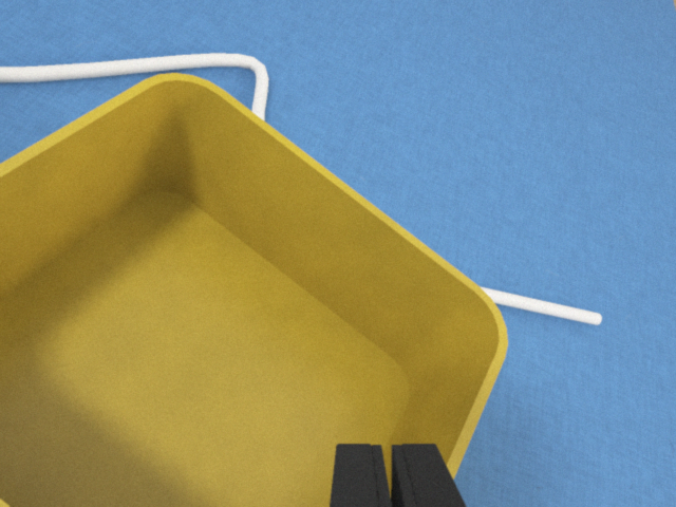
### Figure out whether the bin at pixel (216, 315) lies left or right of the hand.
left

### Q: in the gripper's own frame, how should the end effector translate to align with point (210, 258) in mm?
63 millimeters to the left / 33 millimeters up

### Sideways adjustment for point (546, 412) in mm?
86 millimeters to the right

